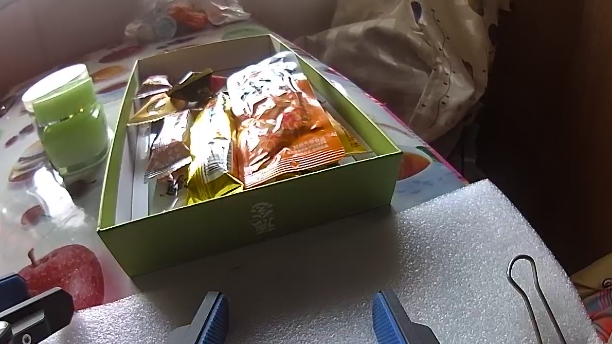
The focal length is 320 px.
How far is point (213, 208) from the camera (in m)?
0.130
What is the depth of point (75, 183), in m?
0.194
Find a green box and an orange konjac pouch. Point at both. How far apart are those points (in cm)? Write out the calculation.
Green box: pixel (143, 245), depth ≈ 13.1 cm
Orange konjac pouch: pixel (286, 133), depth ≈ 16.4 cm
Offset across the image ≈ 8.5 cm
Depth offset = 16.4 − 13.1 = 3.3 cm
Distance = √(offset across the image² + depth offset²) = √(8.5² + 3.3²) = 9.1 cm
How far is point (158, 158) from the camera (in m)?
0.170
